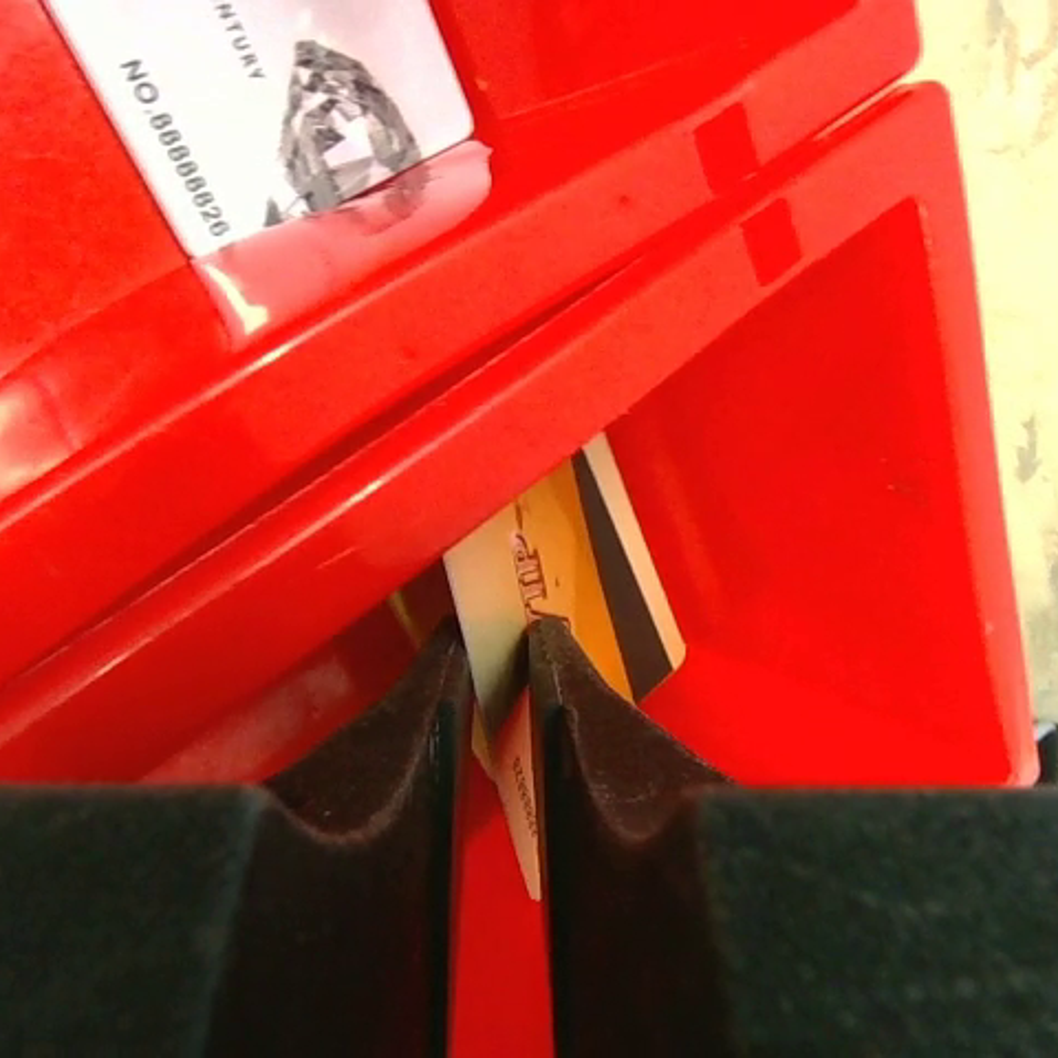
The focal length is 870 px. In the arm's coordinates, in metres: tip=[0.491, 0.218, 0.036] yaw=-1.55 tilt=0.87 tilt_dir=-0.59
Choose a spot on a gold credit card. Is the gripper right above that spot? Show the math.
Gold credit card: pixel (563, 552)
Spot straight below the gripper: (446, 608)
Error right in the picture ≈ 0.011 m
Error up in the picture ≈ 0.014 m
Picture right, in the arm's axes = (cos(yaw), sin(yaw)) = (cos(-1.55), sin(-1.55)) = (0.021, -1.000)
Picture up, in the arm's axes = (-sin(yaw), cos(yaw)) = (1.000, 0.021)
Move = error right × picture right + error up × picture up = 0.011 × (0.021, -1.000) + 0.014 × (1.000, 0.021) = (0.014, -0.011) m
Goal = tip + move = (0.491, 0.218) + (0.014, -0.011) = (0.505, 0.207) m
Distance to move = √(0.014² + (-0.011)²) = 0.018 m
Lined up (within 0.02 m)? 0.018 < 0.02, so yes
